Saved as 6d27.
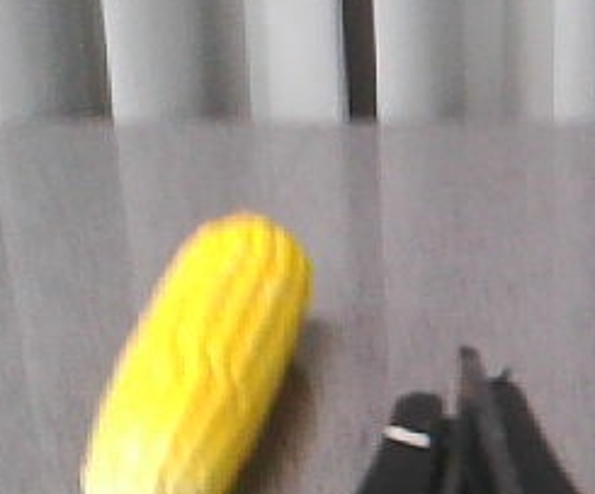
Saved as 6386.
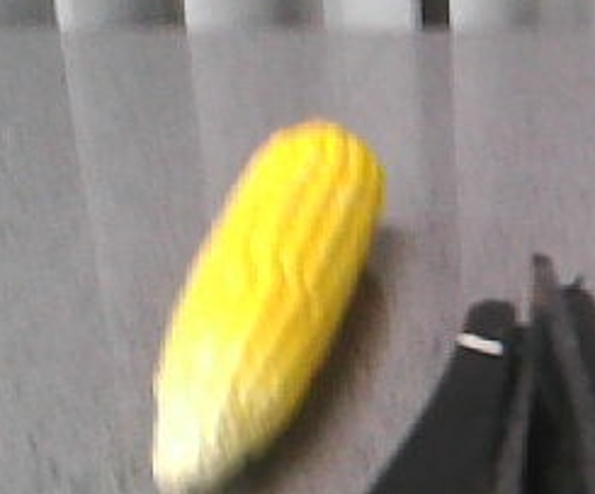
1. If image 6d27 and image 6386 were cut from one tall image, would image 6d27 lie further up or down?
up
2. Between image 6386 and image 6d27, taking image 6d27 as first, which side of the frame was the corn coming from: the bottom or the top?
the bottom
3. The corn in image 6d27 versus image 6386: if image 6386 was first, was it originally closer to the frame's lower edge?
no
